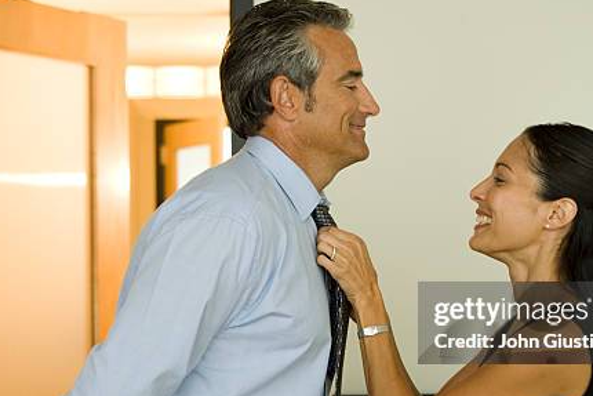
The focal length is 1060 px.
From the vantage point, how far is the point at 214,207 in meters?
1.58

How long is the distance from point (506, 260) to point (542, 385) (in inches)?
12.6

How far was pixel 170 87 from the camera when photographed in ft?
19.9

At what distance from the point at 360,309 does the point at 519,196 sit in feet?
1.26

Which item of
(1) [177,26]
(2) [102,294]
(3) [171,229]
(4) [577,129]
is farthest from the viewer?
(1) [177,26]

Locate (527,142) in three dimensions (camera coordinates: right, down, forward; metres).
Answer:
(0.44, -0.11, 2.00)

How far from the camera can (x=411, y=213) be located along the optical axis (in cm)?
316

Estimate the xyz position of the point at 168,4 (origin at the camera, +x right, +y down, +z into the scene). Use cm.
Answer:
(-57, -86, 479)

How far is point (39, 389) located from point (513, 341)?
8.01 ft

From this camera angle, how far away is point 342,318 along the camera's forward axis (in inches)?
73.3

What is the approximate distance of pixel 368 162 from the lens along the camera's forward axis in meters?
3.16

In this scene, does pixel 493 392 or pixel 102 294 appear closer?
pixel 493 392

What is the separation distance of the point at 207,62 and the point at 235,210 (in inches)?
175

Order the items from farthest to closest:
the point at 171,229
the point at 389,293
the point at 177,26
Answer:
1. the point at 177,26
2. the point at 389,293
3. the point at 171,229

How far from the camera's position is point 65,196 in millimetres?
4071

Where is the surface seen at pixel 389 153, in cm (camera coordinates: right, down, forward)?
(28, -13, 317)

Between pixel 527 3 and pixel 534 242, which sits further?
pixel 527 3

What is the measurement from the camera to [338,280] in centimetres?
182

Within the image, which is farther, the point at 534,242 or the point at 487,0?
the point at 487,0

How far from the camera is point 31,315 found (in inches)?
153

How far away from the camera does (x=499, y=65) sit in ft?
10.4

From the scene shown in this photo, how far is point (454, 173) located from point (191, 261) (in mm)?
1754

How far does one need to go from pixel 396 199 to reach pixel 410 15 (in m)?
0.55
